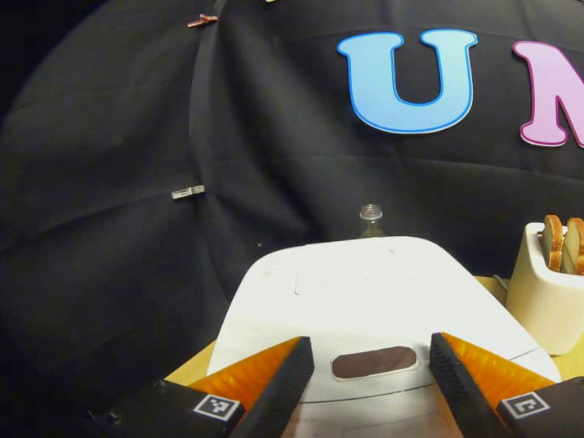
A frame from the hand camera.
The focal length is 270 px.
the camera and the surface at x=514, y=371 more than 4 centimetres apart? Yes.
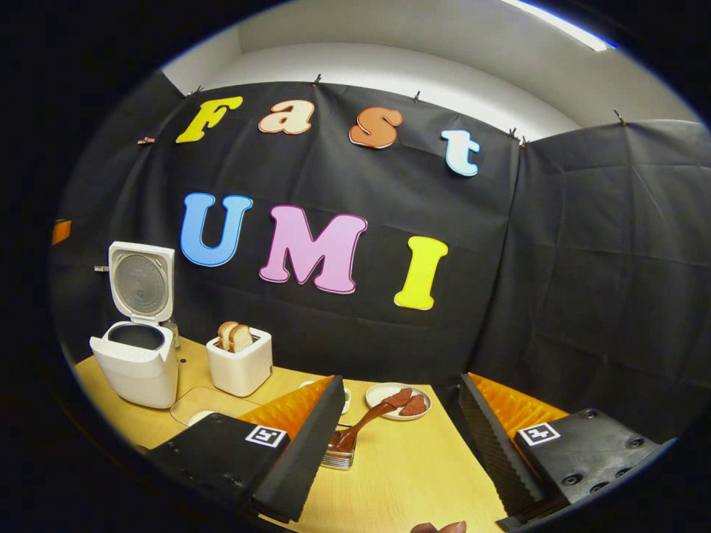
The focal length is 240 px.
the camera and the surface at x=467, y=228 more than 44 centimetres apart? Yes.
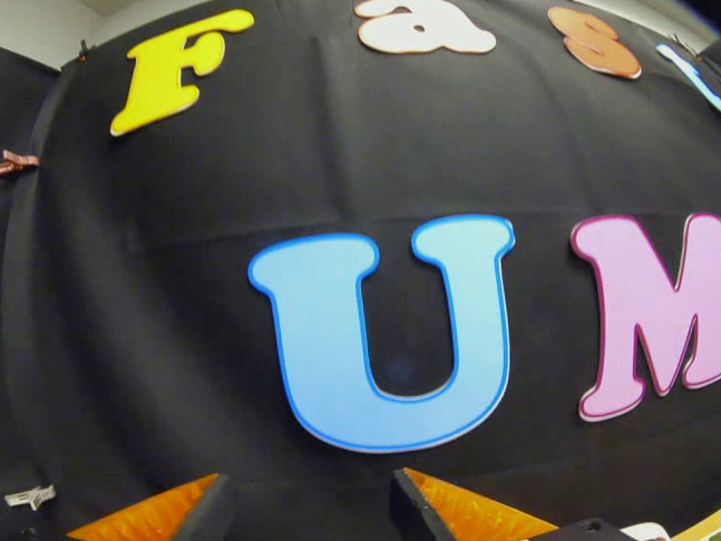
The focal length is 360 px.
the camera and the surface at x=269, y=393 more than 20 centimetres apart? Yes.
